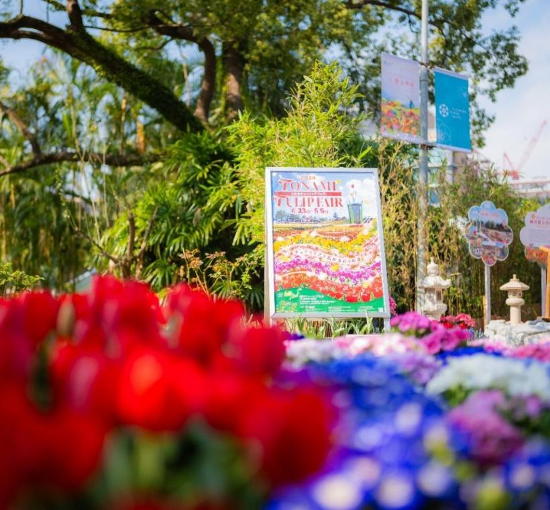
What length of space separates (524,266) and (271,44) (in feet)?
18.3

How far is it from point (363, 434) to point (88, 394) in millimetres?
464

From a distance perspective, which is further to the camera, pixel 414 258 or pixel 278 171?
pixel 414 258

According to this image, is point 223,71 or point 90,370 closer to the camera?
point 90,370

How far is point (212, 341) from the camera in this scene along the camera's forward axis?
1303 mm

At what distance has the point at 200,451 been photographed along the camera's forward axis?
848mm

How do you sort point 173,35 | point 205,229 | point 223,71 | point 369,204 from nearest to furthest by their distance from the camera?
point 369,204
point 205,229
point 173,35
point 223,71

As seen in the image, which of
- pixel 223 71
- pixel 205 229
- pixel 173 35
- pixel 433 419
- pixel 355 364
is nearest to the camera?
pixel 433 419

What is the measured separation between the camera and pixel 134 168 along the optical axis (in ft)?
58.5

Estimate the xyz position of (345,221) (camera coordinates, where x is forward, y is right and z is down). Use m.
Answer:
(5.37, 0.52, -0.25)

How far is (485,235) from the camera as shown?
8305 millimetres

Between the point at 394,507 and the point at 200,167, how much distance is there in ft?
32.3

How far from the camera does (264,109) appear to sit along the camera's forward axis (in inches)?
525

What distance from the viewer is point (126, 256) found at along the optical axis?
32.9 feet

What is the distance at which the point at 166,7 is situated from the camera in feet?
36.5

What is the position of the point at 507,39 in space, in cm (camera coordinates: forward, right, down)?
(1457, 466, -433)

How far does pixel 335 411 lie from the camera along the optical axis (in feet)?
3.27

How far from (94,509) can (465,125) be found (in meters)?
10.2

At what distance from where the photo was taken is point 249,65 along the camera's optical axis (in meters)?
13.7

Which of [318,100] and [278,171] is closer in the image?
[278,171]

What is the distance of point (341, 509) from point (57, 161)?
12.4m

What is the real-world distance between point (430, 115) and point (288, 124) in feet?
90.7

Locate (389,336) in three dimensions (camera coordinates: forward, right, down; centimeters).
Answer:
(222, 35, 25)
